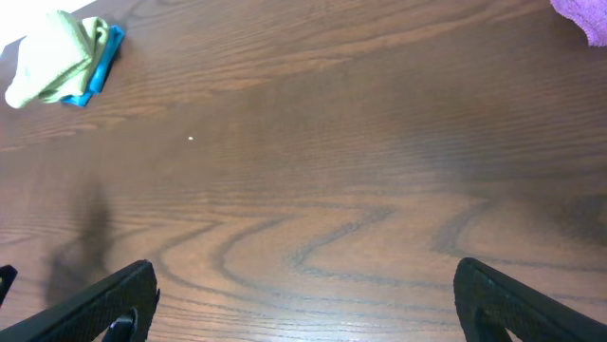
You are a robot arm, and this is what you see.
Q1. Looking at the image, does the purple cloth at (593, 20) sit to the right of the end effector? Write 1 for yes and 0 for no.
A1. 1

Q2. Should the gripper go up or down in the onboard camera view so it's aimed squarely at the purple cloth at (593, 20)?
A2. Up

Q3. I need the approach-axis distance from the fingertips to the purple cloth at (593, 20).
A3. 20.8 cm

